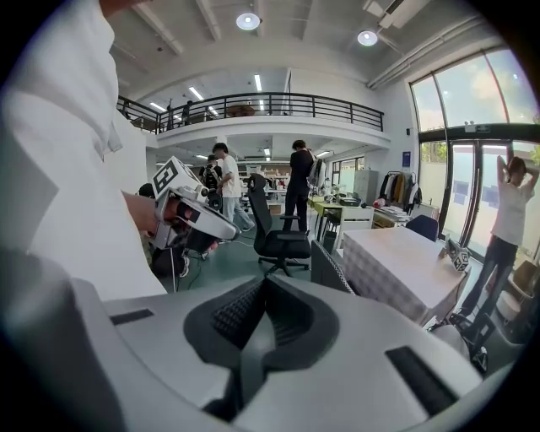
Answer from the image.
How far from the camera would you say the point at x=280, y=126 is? around 118.4 in
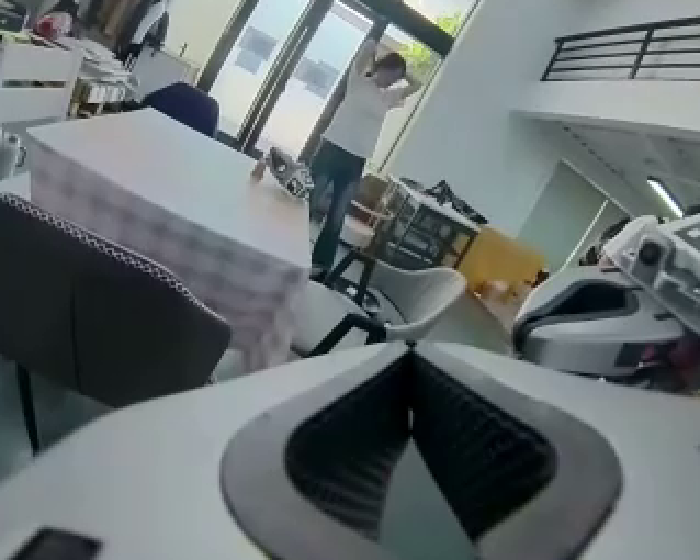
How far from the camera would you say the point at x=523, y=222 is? around 174.7 in
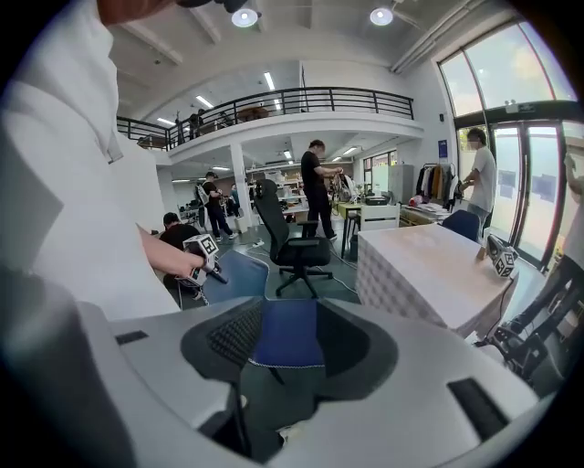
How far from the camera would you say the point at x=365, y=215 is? around 41.9 in
